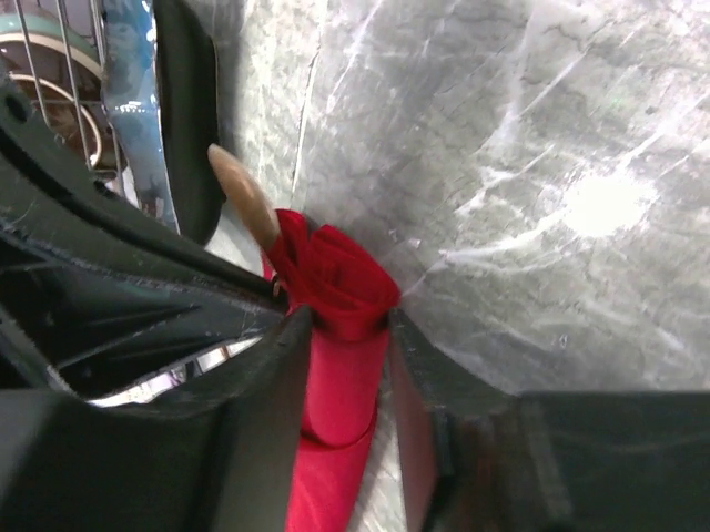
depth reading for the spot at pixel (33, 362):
13 centimeters
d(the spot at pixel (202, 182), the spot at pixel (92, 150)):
31 centimeters
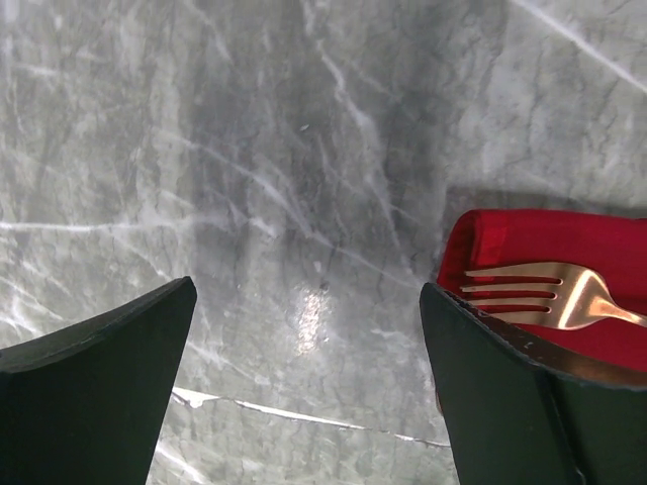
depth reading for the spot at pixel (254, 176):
16 centimeters
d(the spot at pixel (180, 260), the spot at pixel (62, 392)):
10 centimeters
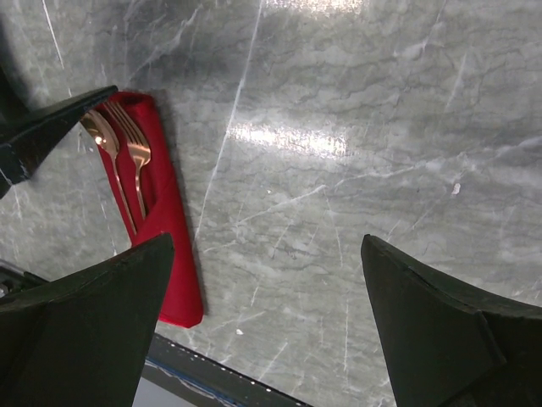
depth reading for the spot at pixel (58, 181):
39 centimeters
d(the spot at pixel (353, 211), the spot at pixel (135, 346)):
17 centimeters
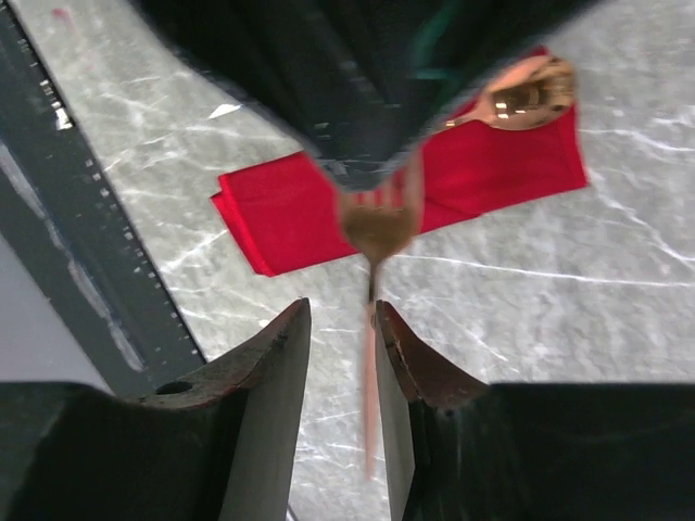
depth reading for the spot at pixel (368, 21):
7 centimeters
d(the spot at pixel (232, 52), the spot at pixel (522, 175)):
24 centimeters
